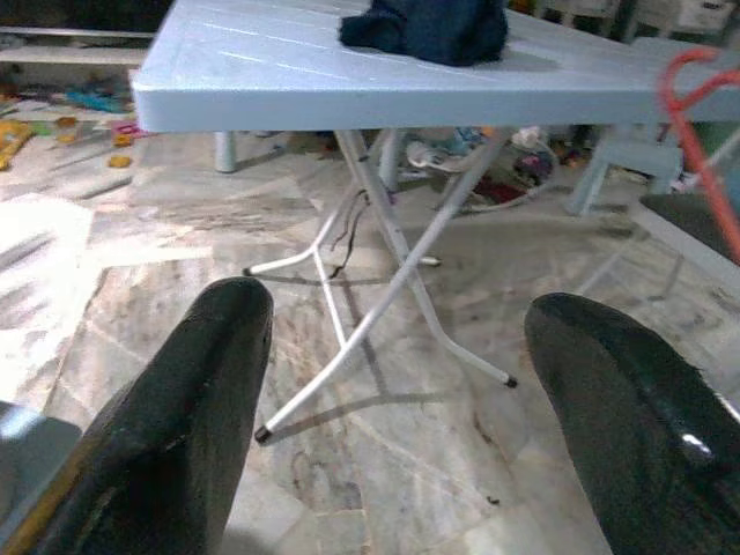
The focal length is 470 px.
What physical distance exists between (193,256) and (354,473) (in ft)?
2.65

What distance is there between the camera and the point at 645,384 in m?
0.07

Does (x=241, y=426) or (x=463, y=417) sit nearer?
(x=241, y=426)

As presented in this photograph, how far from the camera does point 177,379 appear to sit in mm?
63

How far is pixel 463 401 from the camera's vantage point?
1.06 m

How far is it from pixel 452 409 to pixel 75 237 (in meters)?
1.20

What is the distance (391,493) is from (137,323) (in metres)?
0.72

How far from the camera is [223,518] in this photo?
7.7 centimetres

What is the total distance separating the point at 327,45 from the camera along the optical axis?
22.86 inches

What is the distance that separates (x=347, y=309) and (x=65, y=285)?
74.0 centimetres

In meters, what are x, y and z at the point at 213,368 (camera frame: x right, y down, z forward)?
(-0.023, 0.013, 0.067)

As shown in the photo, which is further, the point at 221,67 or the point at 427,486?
the point at 427,486

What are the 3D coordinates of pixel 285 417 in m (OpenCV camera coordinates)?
(-0.180, 0.278, 0.935)

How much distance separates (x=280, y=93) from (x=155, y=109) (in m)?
0.11

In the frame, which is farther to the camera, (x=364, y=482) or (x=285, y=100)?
(x=364, y=482)

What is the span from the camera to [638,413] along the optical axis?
6.6 cm

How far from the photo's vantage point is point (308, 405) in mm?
1010

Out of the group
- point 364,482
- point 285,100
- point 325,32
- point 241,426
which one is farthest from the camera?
point 364,482

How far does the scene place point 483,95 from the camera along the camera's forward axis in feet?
1.55

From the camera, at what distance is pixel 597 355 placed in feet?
0.25

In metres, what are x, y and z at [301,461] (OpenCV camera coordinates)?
(-0.144, 0.354, 0.907)

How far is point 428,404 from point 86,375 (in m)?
0.74

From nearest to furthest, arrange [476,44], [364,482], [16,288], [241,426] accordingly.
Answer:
1. [241,426]
2. [476,44]
3. [364,482]
4. [16,288]
